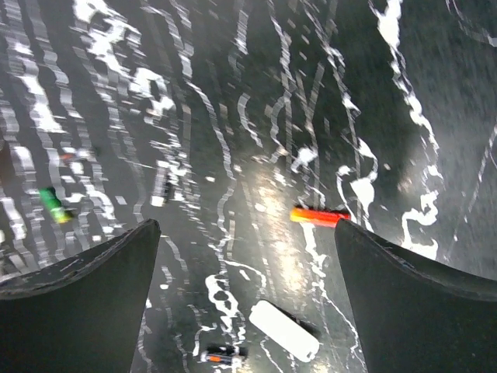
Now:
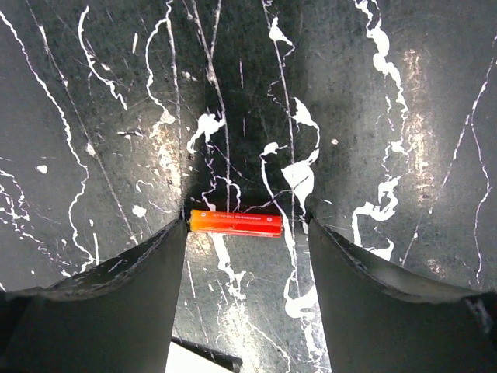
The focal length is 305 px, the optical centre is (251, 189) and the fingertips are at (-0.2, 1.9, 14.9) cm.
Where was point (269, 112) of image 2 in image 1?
[343, 148]
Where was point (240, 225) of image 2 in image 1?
[322, 218]
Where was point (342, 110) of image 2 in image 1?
[391, 147]
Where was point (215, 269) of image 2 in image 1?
[304, 251]
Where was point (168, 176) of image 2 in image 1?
[280, 186]
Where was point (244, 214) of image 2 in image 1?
[325, 212]
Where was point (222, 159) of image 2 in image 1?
[314, 177]
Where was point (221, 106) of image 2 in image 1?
[314, 145]
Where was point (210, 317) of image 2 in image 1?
[298, 289]
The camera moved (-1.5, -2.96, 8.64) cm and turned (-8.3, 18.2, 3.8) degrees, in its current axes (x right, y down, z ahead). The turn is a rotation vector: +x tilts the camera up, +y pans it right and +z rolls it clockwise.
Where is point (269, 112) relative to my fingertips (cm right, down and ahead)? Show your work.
In image 1: (343, 148)
Lens distortion: small
With the camera's turn undone = (343, 148) rotated by (8.3, -18.2, -3.8) degrees = (240, 101)
Parallax in x = 240 − 269 = -29 px
Pixels from centre = 240 − 251 = -11 px
Depth = (focal length × move right − pixels from centre × move ahead) / parallax = (305 × (-1.5) − (-11) × 8.64) / (-29) = (-457.5 − (-95.04)) / (-29) = -362.46 / (-29) = 12.5 cm
Right of the camera = (x − centre x) × depth / focal length = (269 − 251) × 12.5 / 305 = 0.7 cm
Down from the camera = (y − centre y) × depth / focal length = (112 − 189) × 12.5 / 305 = -3.2 cm
From the fingertips = (right, down, depth) − fingertips = (0.7, -3.2, 12.5) − (-0.2, 1.9, 14.9) = (0.9, -5.1, -2.4) cm
If I closed now, would that point be between the fingertips? no
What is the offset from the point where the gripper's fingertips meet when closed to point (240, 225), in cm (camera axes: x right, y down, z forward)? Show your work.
In image 1: (322, 218)
Lens distortion: small
With the camera's turn undone = (322, 218) rotated by (8.3, -18.2, -3.8) degrees = (224, 172)
Parallax in y = 172 − 225 = -53 px
Pixels from centre = 172 − 189 = -17 px
Depth = (focal length × move down − pixels from centre × move ahead) / parallax = (305 × (-2.96) − (-17) × 8.64) / (-53) = (-902.8 − (-146.88)) / (-53) = -755.92 / (-53) = 14.3 cm
Right of the camera = (x − centre x) × depth / focal length = (240 − 251) × 14.3 / 305 = -0.5 cm
Down from the camera = (y − centre y) × depth / focal length = (225 − 189) × 14.3 / 305 = 1.7 cm
From the fingertips = (right, down, depth) − fingertips = (-0.5, 1.7, 14.3) − (-0.2, 1.9, 14.9) = (-0.3, -0.2, -0.6) cm
If I closed now, would that point be between the fingertips? yes
